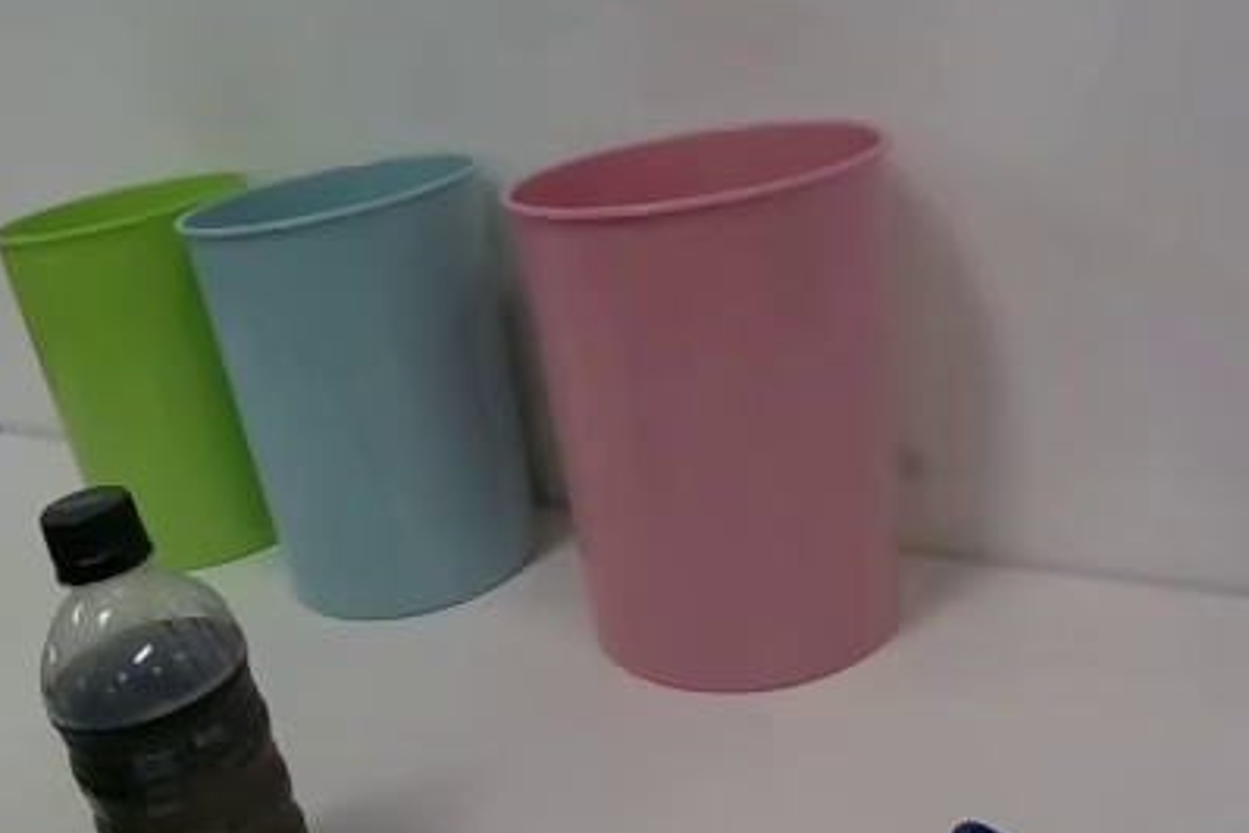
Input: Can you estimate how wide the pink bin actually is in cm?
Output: 15.3
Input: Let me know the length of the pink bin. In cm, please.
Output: 26.5
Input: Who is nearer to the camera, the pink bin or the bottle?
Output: bottle
